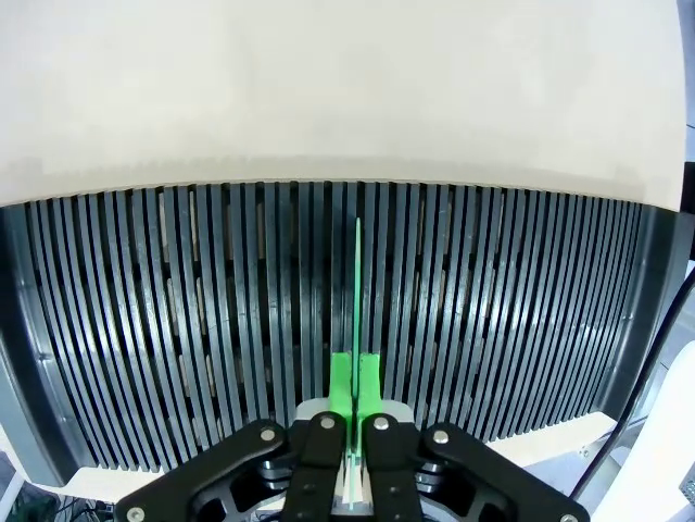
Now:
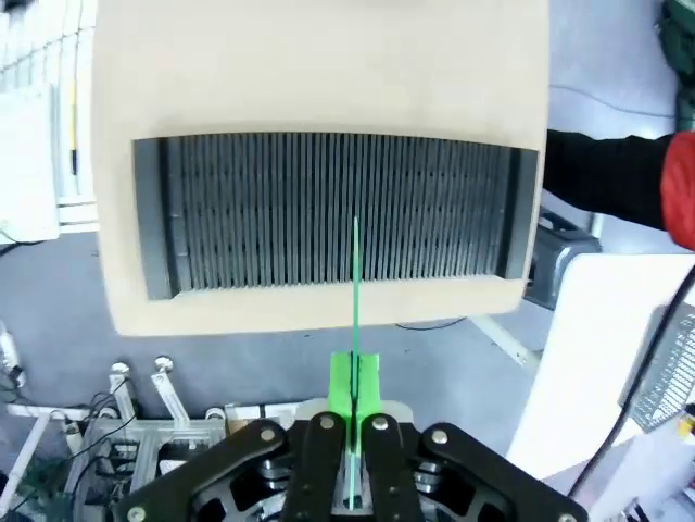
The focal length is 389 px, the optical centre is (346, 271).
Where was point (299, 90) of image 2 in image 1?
[261, 85]
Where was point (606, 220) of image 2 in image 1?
hidden
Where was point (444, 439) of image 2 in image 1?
on the gripper
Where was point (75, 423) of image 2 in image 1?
hidden
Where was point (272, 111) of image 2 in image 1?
[202, 134]
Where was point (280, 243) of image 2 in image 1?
[235, 409]
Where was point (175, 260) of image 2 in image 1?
[59, 429]
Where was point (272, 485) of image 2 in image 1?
on the gripper
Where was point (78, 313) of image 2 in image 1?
hidden
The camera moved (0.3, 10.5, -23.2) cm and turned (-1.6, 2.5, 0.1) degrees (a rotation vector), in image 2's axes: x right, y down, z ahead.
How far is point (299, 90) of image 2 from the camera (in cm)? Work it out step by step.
In image 1: (261, 85)
Lens distortion: too large to triangulate
Estimated depth ~ 40.3 cm
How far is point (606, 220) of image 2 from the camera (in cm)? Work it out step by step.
In image 1: hidden, so can't triangulate
Estimated depth ~ 167.4 cm
